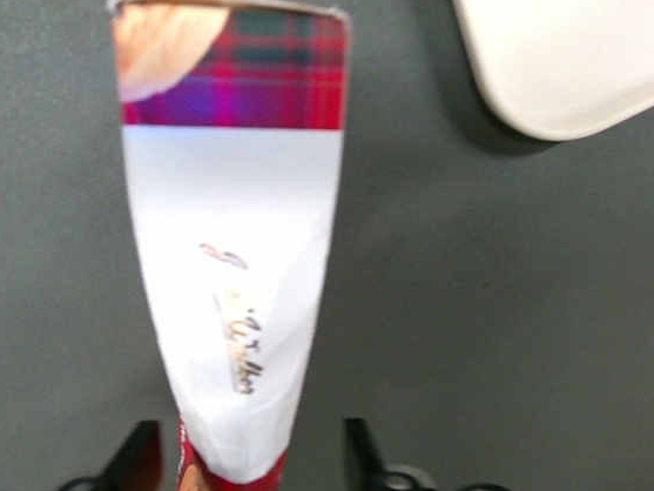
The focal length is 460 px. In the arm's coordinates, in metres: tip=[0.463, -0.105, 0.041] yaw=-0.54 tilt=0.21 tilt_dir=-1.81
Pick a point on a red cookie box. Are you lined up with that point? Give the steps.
Red cookie box: pixel (235, 244)
Spot straight below the gripper: (247, 374)
Gap right in the picture ≈ 0.001 m
Gap up in the picture ≈ 0.084 m
Picture right, in the arm's axes = (cos(yaw), sin(yaw)) = (cos(-0.54), sin(-0.54)) = (0.858, -0.514)
Picture up, in the arm's axes = (-sin(yaw), cos(yaw)) = (0.514, 0.858)
Move = gap right × picture right + gap up × picture up = 0.001 × (0.858, -0.514) + 0.084 × (0.514, 0.858) = (0.044, 0.072) m
New position = tip + move = (0.463, -0.105) + (0.044, 0.072) = (0.507, -0.033) m
Distance to move = √(0.044² + 0.072²) = 0.084 m
Lined up (within 0.02 m)? 0.084 ≥ 0.02, so no
